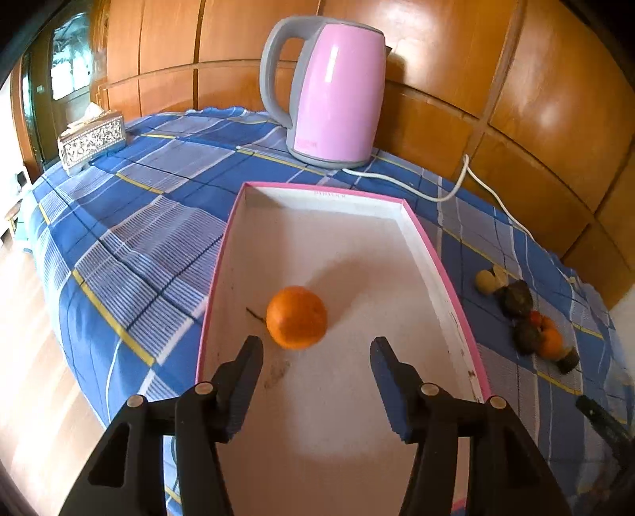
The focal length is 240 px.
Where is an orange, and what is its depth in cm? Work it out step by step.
Pixel: (297, 316)
Edges: (277, 292), (309, 347)
Size in pixels = √((309 - 277)² + (347 - 292)²) = 64 px
True size ≈ 3.9 cm
Distance from the camera = focal length · true size / size in pixels = 240 · 3.9 / 64 = 14.6 cm
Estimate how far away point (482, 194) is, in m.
0.409
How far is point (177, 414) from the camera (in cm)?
5.7
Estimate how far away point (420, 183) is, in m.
0.378
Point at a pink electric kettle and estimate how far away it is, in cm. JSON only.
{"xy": [333, 91], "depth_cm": 26.1}
